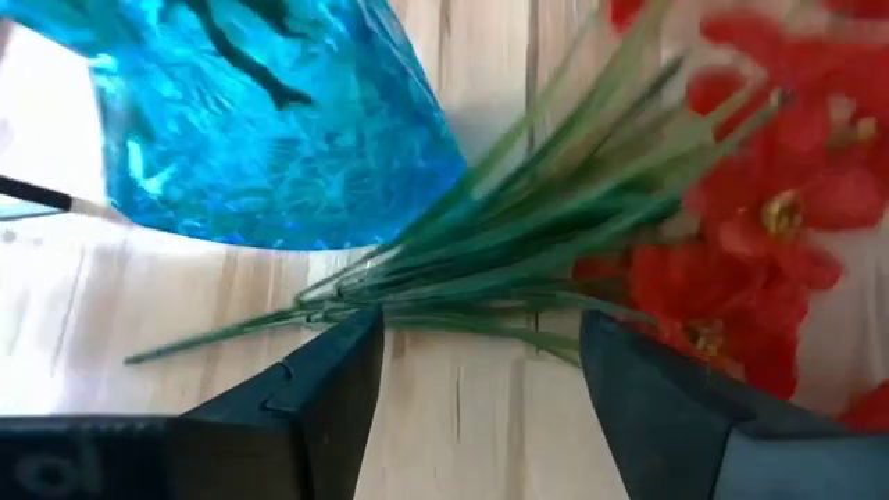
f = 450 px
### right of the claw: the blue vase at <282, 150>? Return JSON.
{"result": false}

